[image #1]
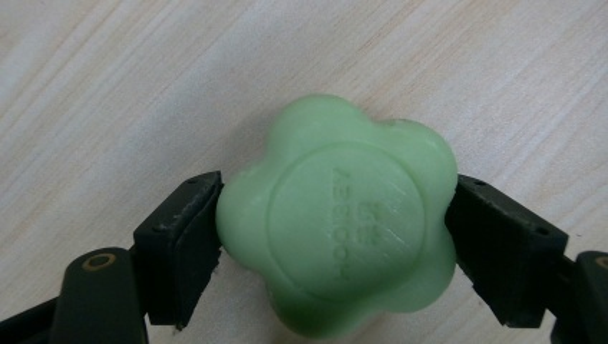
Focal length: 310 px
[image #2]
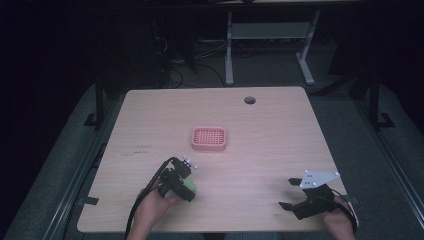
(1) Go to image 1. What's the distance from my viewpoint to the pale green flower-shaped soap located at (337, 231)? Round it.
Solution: 7 cm
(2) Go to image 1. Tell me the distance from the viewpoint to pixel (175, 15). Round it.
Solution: 11 cm
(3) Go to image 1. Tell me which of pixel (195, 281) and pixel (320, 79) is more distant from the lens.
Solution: pixel (320, 79)
